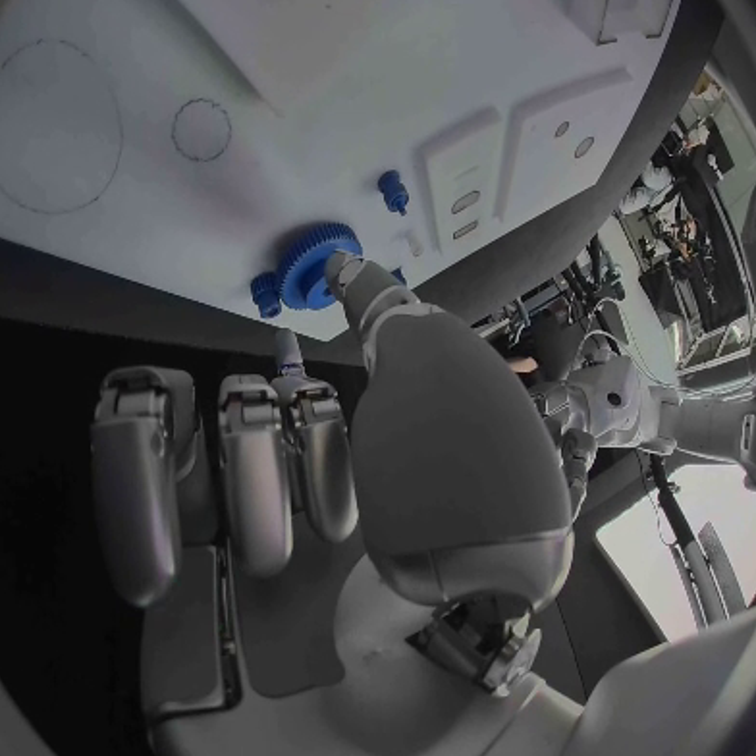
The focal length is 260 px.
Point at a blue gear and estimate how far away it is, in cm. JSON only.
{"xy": [299, 274], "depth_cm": 15.6}
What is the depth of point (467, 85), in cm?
9.4
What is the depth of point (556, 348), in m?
1.361
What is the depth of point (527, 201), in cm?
20.0
